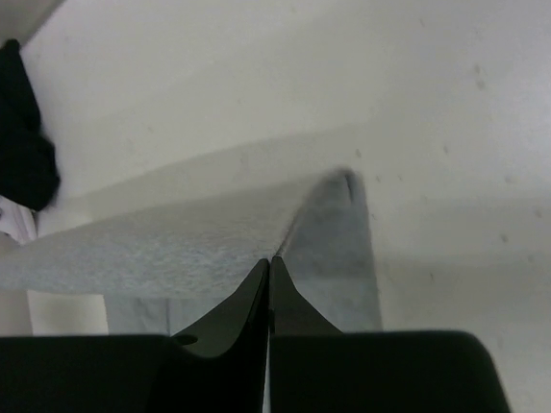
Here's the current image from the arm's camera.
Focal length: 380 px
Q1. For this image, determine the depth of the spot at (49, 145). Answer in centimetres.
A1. 53.8 cm

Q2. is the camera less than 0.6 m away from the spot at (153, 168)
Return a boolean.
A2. true

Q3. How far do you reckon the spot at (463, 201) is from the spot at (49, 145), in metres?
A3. 0.545 m

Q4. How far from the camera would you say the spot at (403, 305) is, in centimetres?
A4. 22.6 cm

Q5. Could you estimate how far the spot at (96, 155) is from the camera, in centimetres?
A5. 46.3 cm

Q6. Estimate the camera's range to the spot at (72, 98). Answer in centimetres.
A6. 49.3 cm

